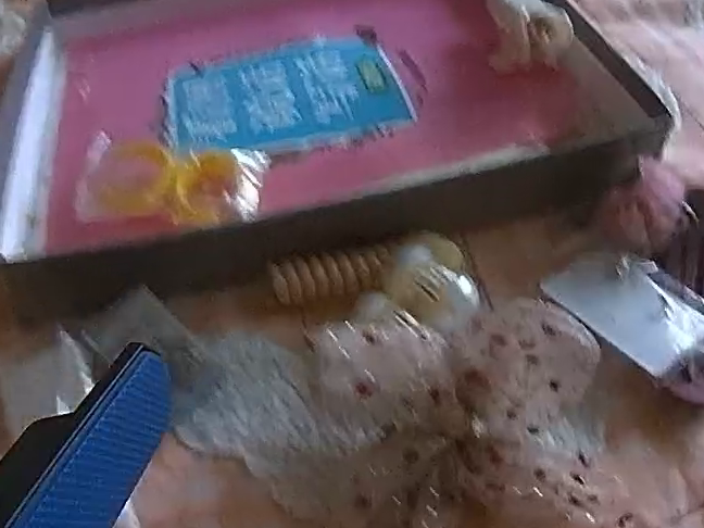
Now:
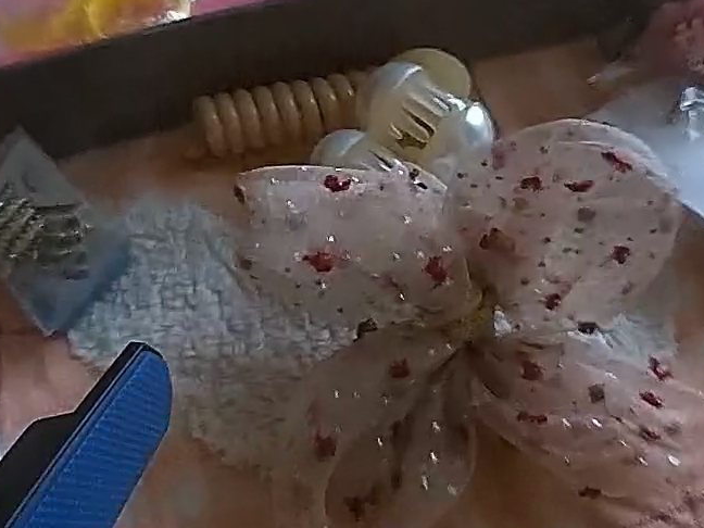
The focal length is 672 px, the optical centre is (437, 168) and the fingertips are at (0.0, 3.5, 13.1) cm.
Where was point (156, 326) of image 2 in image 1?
[241, 423]
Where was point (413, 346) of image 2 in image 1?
[420, 441]
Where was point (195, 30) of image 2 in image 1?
[269, 223]
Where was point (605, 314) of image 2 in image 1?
[545, 422]
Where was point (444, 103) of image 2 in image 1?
[444, 278]
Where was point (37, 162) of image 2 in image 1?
[155, 309]
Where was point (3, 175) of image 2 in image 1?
[130, 317]
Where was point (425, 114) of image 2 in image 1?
[430, 286]
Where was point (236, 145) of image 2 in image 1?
[297, 298]
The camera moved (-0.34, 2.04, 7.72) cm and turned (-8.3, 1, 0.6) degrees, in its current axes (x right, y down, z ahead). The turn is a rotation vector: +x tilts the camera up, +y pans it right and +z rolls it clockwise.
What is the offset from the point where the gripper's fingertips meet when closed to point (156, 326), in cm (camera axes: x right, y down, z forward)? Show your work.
Match in image 1: (241, 423)
Lens distortion: large, but it mostly cancels out here
Without the rotation = (241, 423) rotated by (8.3, -1, -0.6) degrees = (239, 320)
Disparity in x = 239 − 156 = 83 px
Pixels from centre = 239 − 437 = -198 px
Depth = (focal length × move right − pixels from centre × move ahead) / disparity = (672 × (-0.34) − (-198) × 7.72) / 83 = (-228.48 − (-1528.56)) / 83 = 1300.08 / 83 = 15.7 cm
Right of the camera ≈ -7.1 cm
Down from the camera ≈ 4.0 cm
Offset = (right, down, depth) − fingertips = (-7.1, 4.0, 15.7) − (0.0, 3.5, 13.1) = (-7.1, 0.5, 2.6) cm
Between the fingers? no
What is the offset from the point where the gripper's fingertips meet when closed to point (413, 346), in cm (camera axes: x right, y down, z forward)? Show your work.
Match in image 1: (420, 441)
Lens distortion: too large to triangulate
Depth by eye ≈ 12.9 cm
Right of the camera = (x − centre x) × depth / focal length = (413 − 437) × 12.9 / 672 = -0.5 cm
Down from the camera = (y − centre y) × depth / focal length = (346 − 168) × 12.9 / 672 = 3.4 cm
Offset = (right, down, depth) − fingertips = (-0.5, 3.4, 12.9) − (0.0, 3.5, 13.1) = (-0.5, -0.1, -0.2) cm
Between the fingers? yes
